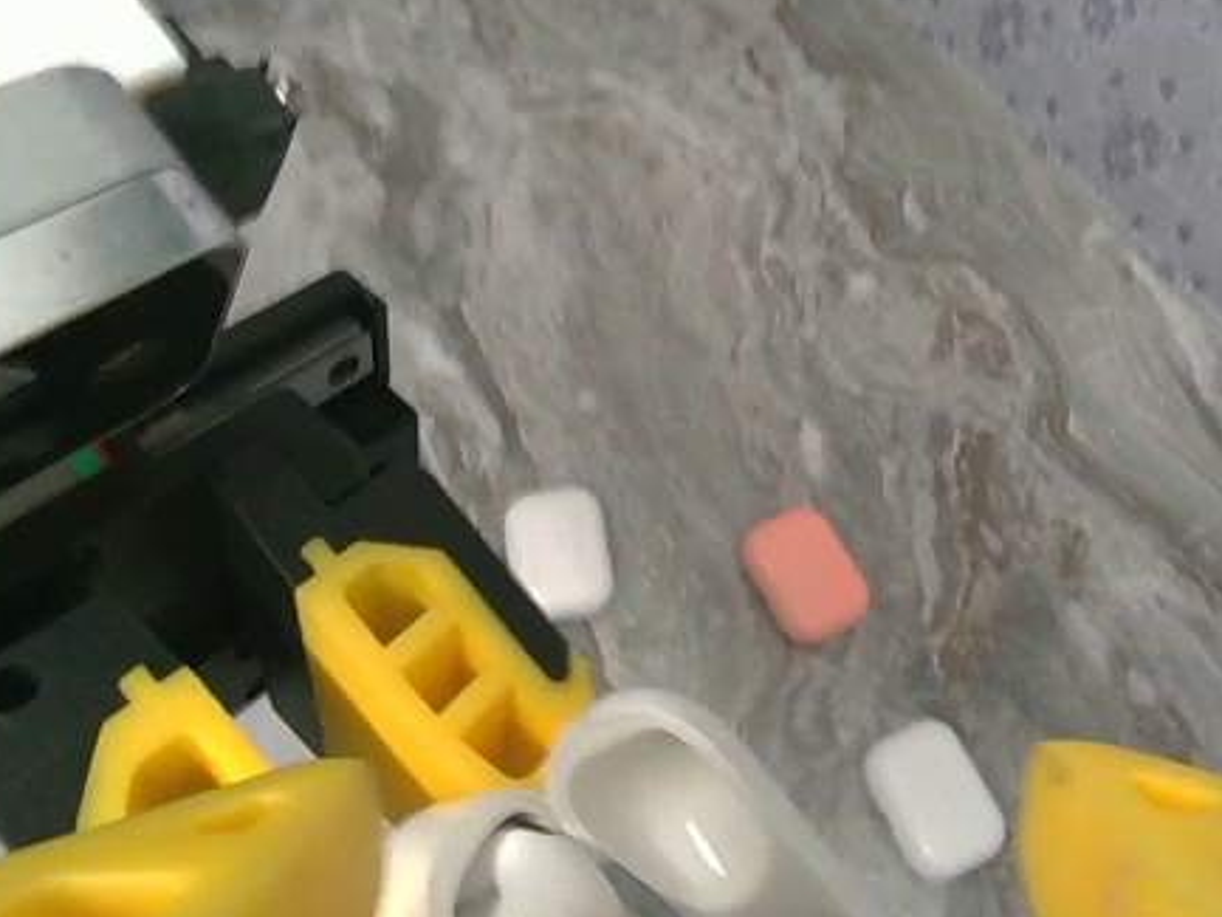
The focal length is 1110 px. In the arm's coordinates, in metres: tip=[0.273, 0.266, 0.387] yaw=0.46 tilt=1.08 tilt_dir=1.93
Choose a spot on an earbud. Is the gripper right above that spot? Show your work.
Earbud: pixel (531, 907)
Where the gripper would land: (650, 884)
Gap right in the picture ≈ -0.013 m
Gap up in the picture ≈ -0.004 m
Picture right, in the arm's axes = (cos(yaw), sin(yaw)) = (cos(0.46), sin(0.46)) = (0.896, 0.444)
Picture up, in the arm's axes = (-sin(yaw), cos(yaw)) = (-0.444, 0.896)
Move = gap right · picture right + gap up · picture up = -0.013 · (0.896, 0.444) + (-0.004) · (-0.444, 0.896) = (-0.010, -0.009) m
Goal = tip + move = (0.273, 0.266) + (-0.010, -0.009) = (0.263, 0.257) m
Length of the move = √((-0.010)² + (-0.009)²) = 0.013 m
Lined up (within 0.02 m)? 0.013 < 0.02, so yes
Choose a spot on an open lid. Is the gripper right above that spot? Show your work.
Open lid: pixel (698, 794)
Where the gripper would land: (650, 884)
Gap right in the picture ≈ 0.005 m
Gap up in the picture ≈ 0.009 m
Picture right, in the arm's axes = (cos(yaw), sin(yaw)) = (cos(0.46), sin(0.46)) = (0.896, 0.444)
Picture up, in the arm's axes = (-sin(yaw), cos(yaw)) = (-0.444, 0.896)
Move = gap right · picture right + gap up · picture up = 0.005 · (0.896, 0.444) + 0.009 · (-0.444, 0.896) = (0.000, 0.010) m
Goal = tip + move = (0.273, 0.266) + (0.000, 0.010) = (0.273, 0.276) m
Length of the move = √(0.000² + 0.010²) = 0.010 m
Lined up (within 0.02 m)? 0.010 < 0.02, so yes
